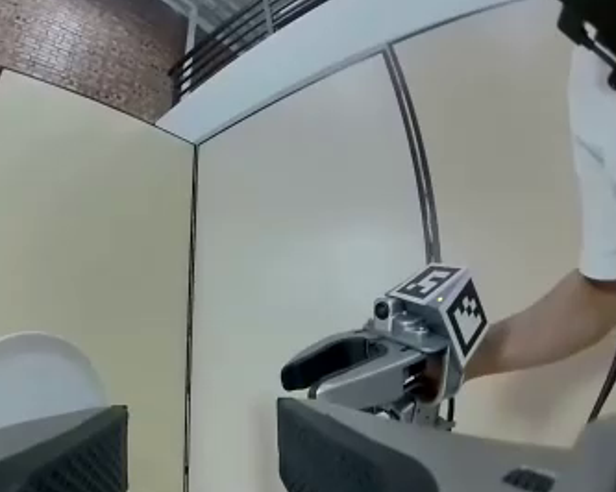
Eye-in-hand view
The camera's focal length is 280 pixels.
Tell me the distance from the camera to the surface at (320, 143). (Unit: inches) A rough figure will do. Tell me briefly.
Close to 35 inches.
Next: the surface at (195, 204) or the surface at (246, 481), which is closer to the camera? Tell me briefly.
Going with the surface at (246, 481).
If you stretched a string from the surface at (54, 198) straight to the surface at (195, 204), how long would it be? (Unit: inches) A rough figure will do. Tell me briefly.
~23 inches
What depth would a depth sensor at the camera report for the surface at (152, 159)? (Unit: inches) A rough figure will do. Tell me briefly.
Around 37 inches.
